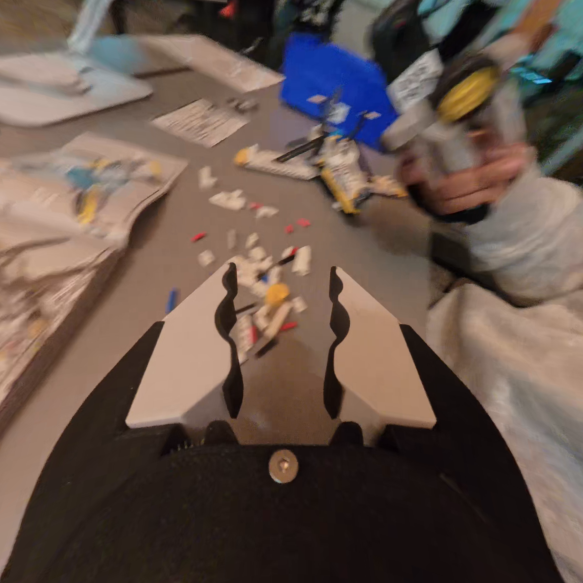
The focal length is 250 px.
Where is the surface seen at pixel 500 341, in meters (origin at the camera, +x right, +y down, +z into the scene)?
(0.198, 0.048, 0.242)

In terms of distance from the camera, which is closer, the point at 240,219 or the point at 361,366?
the point at 361,366

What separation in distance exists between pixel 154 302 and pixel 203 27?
271.0cm

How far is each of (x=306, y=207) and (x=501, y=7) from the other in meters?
5.468

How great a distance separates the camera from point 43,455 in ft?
0.447

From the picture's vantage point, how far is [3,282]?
165 mm

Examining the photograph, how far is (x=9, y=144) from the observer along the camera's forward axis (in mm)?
268

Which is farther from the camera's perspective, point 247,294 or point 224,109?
point 224,109

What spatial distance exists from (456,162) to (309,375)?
0.704ft

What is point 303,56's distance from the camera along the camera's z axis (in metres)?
0.502

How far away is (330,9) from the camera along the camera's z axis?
10.885 ft

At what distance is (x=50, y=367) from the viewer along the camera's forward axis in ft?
0.529

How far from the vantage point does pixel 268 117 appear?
0.516 metres

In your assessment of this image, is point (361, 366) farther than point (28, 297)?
No

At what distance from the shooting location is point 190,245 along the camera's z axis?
0.257m

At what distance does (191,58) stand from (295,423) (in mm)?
795

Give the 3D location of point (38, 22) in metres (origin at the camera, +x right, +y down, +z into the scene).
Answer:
(-2.193, -2.328, 2.174)

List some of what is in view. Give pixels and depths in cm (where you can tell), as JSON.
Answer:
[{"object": "grey sleeve", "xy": [524, 241], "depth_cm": 28.3}, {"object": "pale blanket", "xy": [507, 400], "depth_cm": 20.7}, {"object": "paper sheet", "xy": [202, 123], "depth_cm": 41.9}, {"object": "blue box", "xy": [332, 87]}, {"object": "open instruction booklet", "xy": [85, 195], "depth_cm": 22.6}, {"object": "grey table", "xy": [388, 269], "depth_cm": 32.5}]
